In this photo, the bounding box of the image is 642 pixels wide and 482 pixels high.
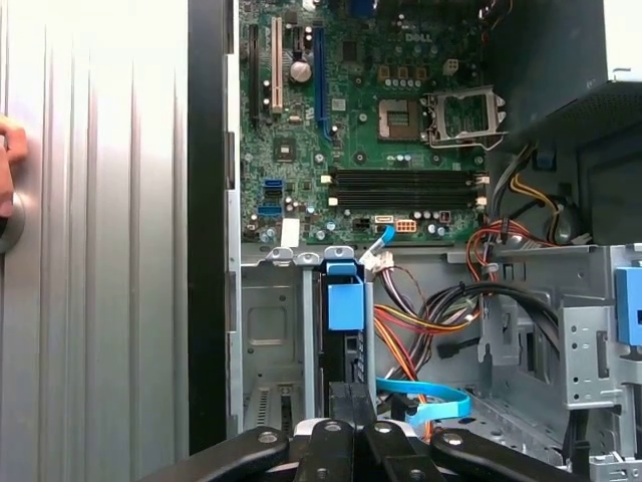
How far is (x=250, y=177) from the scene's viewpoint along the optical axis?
1.209 feet

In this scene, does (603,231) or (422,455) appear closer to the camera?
(422,455)

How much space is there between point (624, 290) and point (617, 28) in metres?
0.17

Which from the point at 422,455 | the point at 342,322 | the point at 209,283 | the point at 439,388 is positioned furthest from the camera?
the point at 439,388

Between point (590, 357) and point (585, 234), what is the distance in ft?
0.67

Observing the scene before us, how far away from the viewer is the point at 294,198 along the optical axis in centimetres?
37.1

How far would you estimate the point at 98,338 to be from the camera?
0.37m

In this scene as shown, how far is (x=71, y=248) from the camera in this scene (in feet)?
1.21

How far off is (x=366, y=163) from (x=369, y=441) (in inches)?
12.08

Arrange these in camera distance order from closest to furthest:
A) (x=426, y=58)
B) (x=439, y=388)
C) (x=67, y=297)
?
(x=439, y=388), (x=67, y=297), (x=426, y=58)

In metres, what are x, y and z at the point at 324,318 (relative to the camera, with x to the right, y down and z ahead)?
(0.002, 0.042, 0.232)

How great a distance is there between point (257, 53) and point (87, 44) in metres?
0.17

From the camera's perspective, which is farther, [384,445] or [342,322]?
[342,322]

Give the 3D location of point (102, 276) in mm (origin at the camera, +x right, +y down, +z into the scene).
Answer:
(-205, 28, 370)

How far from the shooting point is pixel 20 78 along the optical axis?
0.37 metres

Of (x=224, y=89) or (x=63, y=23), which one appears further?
(x=63, y=23)

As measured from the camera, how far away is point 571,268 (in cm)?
27.6

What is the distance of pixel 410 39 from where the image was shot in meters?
0.39

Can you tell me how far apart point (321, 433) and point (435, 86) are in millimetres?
368

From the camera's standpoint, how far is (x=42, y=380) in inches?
14.17

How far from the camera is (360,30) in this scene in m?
0.39

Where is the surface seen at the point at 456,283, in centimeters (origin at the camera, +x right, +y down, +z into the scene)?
(13.6, 3.7, 39.7)

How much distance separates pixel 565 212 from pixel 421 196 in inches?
6.17
